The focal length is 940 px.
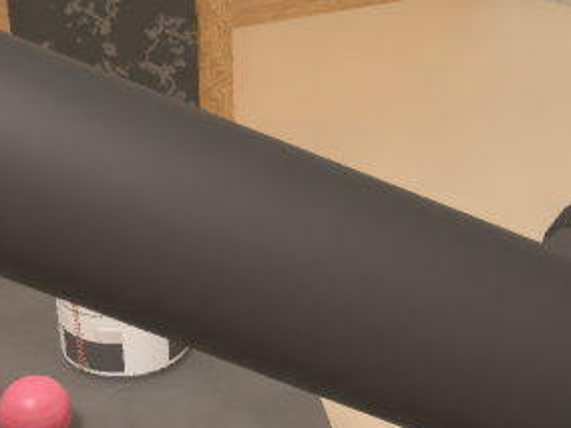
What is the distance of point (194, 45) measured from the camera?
2512 millimetres

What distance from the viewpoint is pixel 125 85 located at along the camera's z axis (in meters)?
0.253

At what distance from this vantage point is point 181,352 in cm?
58.0

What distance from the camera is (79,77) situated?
0.802ft

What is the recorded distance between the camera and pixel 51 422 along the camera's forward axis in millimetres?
488

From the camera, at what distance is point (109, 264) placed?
23.7cm

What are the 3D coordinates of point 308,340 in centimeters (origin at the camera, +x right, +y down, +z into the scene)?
(0.6, 3.3, 24.6)

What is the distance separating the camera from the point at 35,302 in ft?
2.132

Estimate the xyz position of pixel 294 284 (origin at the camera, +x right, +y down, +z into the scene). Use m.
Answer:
(0.002, 0.018, 0.241)

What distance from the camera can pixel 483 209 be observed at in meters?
2.510

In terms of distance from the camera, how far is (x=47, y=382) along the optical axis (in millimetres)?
498
